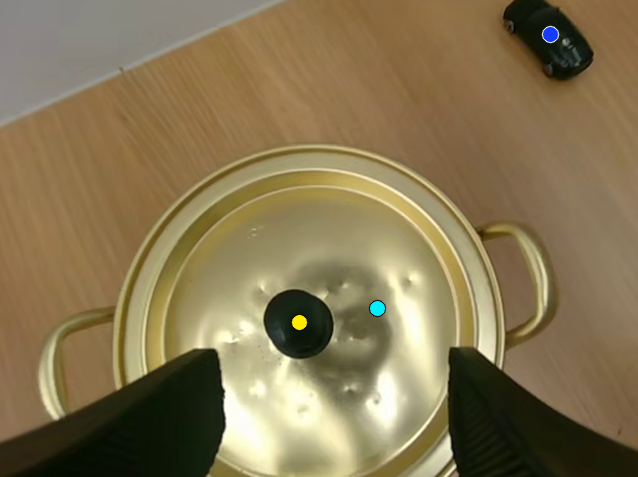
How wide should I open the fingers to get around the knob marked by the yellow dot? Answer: The real-world width of the knob marked by the yellow dot is close to 28 mm.
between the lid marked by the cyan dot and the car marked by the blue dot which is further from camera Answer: From the camera's viewpoint, the farther of the lid marked by the cyan dot and the car marked by the blue dot is the car.
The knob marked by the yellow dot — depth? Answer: The camera sees the knob marked by the yellow dot at a depth of 183 mm.
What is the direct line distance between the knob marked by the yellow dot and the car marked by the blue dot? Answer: A string stretched from the knob marked by the yellow dot to the car marked by the blue dot would measure 247 mm.
